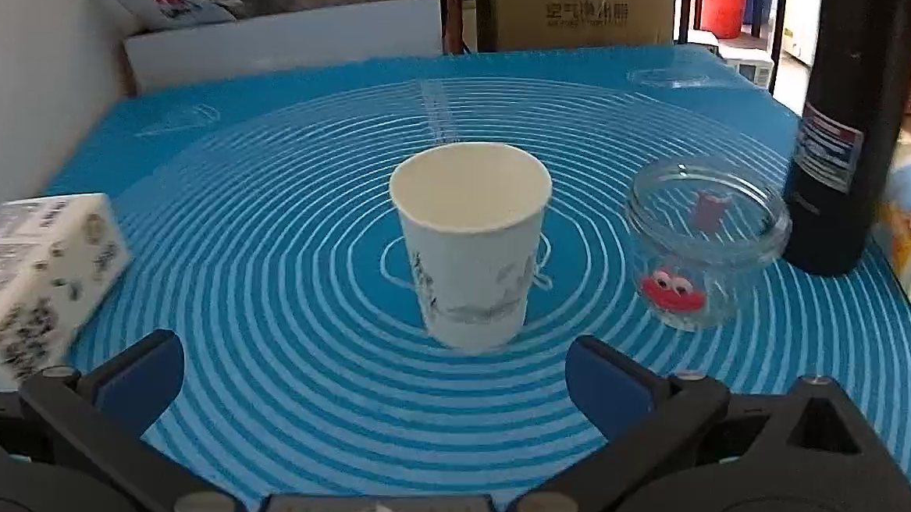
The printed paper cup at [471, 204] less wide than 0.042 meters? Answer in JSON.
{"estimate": false}

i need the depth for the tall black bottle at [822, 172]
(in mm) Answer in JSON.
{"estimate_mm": 239}

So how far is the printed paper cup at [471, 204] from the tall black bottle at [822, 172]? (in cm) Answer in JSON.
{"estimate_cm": 19.0}

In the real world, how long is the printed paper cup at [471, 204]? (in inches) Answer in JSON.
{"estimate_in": 3.6}

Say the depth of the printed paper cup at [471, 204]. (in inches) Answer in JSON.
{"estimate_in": 9.9}

